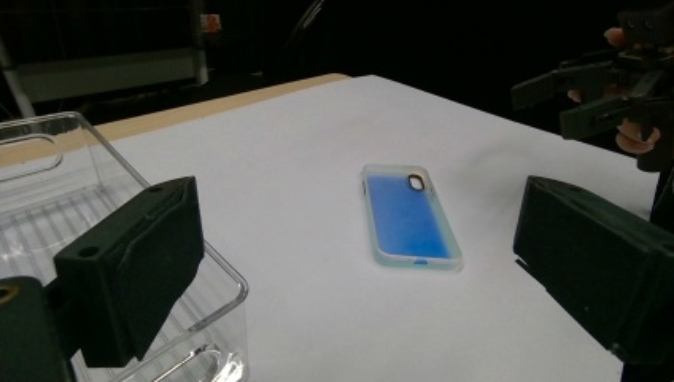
> What's the distance from my viewpoint to the spot at pixel column 315, row 66? Use inches. Roughly is fine. Digits only.
53
> What's the distance from my viewpoint to the spot at pixel column 507, row 229? Use inches. Roughly is fine. Digits only.
13
> What's the distance from my viewpoint to the spot at pixel column 453, row 287? Use inches. Roughly is fine. Digits only.
11
> What's the distance from my viewpoint to the spot at pixel column 484, row 271? Use inches. Roughly is fine. Digits only.
11
> What's the distance from my viewpoint to the spot at pixel column 153, row 198? Use inches. Roughly is fine. Digits only.
3
> What's the distance from my viewpoint to the spot at pixel column 16, row 222? Use inches. Roughly is fine. Digits only.
11
